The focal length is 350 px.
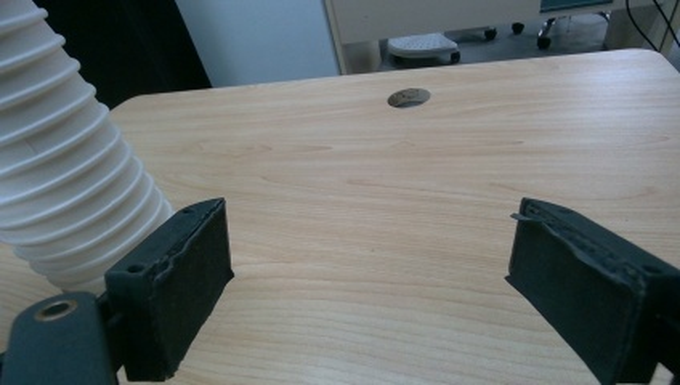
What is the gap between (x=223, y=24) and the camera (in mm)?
1616

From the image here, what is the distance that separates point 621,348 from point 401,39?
2.184 meters

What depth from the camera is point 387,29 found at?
1.461m

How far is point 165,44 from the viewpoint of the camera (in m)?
1.425

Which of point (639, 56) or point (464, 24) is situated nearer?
point (639, 56)

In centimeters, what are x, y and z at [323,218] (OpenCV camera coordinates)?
(-1.3, 2.1, 27.8)

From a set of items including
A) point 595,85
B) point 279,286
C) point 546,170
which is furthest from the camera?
point 595,85

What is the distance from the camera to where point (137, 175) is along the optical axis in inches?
8.71

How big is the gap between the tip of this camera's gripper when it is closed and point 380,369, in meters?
0.108

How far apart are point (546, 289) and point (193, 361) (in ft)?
0.658

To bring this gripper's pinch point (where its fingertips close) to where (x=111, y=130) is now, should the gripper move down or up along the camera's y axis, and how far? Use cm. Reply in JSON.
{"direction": "up", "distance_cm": 4.3}

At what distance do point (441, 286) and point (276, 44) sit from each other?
5.311ft

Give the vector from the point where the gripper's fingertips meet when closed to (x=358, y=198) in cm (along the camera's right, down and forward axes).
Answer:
(0.7, -0.2, 17.6)

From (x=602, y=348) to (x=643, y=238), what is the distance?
0.187 meters

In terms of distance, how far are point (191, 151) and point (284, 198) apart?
0.601 ft

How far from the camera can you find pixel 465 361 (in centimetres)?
17.3

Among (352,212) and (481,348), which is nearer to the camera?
(481,348)

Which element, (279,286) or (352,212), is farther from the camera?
(352,212)

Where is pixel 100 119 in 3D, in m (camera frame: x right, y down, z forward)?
(-0.136, -0.041, 0.197)

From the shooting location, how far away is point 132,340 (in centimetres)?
6.5

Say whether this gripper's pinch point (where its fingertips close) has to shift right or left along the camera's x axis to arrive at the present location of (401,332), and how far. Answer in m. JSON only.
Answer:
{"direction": "right", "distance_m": 0.026}

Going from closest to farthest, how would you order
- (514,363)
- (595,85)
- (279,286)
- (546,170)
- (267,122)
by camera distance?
(514,363) → (279,286) → (546,170) → (595,85) → (267,122)

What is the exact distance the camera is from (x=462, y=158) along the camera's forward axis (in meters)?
0.298

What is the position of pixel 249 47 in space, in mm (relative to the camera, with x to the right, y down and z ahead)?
(-427, -688, 1649)

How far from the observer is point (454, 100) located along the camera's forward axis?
0.377 m

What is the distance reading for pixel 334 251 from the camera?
249 mm

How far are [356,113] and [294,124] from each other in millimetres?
76
